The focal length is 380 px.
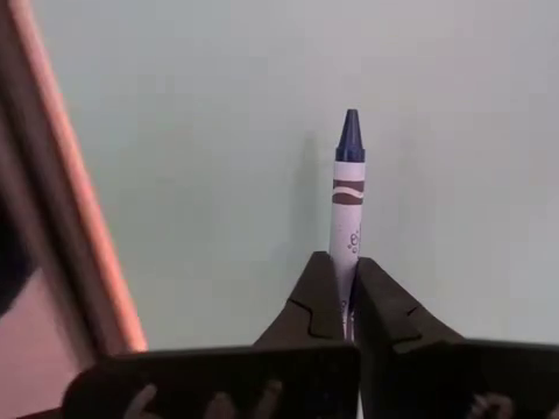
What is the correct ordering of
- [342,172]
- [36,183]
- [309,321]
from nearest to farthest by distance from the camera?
[309,321]
[342,172]
[36,183]

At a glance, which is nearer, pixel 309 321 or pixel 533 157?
pixel 309 321

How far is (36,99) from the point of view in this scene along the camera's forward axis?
0.361ft

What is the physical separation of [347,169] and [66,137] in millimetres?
81

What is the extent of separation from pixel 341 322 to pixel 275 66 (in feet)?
0.266

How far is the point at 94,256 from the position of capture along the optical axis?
0.397ft

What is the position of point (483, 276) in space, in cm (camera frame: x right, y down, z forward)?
(8.0, 2.6, 14.1)

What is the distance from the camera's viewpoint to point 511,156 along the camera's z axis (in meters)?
0.129

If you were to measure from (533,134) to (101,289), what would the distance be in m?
0.157

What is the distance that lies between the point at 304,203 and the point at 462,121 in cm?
6.2

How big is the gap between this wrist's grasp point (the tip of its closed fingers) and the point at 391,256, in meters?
0.036

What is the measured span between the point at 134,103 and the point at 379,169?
0.080 meters

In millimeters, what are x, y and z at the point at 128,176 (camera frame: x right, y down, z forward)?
(-46, -10, 120)

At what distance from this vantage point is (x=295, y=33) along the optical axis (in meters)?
0.114

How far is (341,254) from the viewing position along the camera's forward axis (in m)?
0.094

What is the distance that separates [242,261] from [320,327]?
0.068m

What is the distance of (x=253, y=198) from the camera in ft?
0.411

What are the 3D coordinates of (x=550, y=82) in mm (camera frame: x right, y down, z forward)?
(95, -45, 123)

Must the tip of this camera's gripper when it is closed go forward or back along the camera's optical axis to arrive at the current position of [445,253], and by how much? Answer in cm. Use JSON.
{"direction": "forward", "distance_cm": 2.9}

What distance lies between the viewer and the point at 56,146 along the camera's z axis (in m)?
0.113

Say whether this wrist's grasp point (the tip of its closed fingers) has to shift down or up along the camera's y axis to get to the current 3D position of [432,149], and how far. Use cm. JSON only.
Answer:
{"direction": "up", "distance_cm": 4.0}

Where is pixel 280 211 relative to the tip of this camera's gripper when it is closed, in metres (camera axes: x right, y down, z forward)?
(-0.019, -0.018, 0.020)

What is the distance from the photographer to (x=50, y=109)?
111mm

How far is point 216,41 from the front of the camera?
4.43 inches

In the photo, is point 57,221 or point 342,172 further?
point 57,221

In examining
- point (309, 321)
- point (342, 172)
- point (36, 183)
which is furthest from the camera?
point (36, 183)
